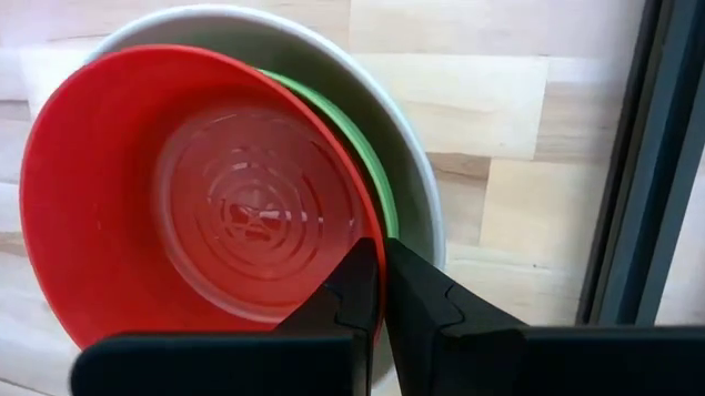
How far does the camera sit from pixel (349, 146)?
About 11.2 cm
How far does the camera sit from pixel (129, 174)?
About 13.8 cm
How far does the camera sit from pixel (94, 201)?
About 13.3 cm
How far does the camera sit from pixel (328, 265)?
About 14.0 cm
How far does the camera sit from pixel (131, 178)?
About 13.9 cm
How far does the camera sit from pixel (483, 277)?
About 17.8 cm
